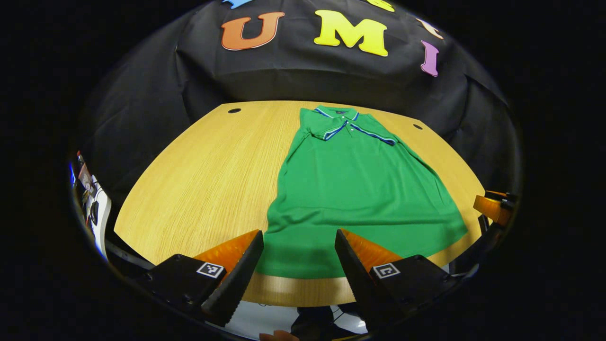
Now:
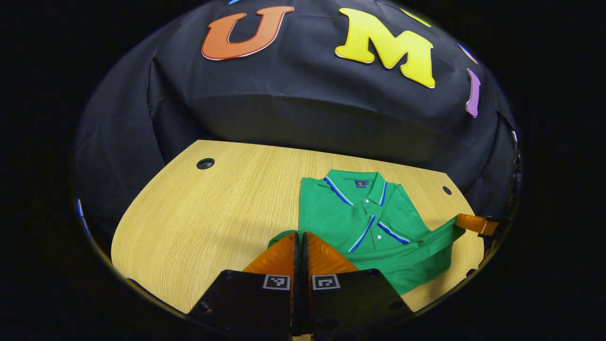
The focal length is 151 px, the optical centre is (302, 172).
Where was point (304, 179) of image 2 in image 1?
[301, 110]
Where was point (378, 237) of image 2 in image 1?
[351, 129]
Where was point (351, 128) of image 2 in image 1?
[330, 84]
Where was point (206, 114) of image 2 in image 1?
[230, 85]
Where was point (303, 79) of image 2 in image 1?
[296, 58]
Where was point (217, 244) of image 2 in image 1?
[252, 133]
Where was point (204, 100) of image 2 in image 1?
[229, 75]
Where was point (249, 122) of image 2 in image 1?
[262, 87]
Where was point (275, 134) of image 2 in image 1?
[280, 93]
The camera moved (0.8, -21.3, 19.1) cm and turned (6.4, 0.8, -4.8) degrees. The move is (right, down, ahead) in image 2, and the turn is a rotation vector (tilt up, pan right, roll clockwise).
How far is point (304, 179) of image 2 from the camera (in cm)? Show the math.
In image 1: (301, 110)
Lens distortion: too large to triangulate
Estimated depth ≈ 33.1 cm
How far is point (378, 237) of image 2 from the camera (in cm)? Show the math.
In image 1: (351, 129)
Lens distortion: too large to triangulate
Estimated depth ≈ 22.3 cm
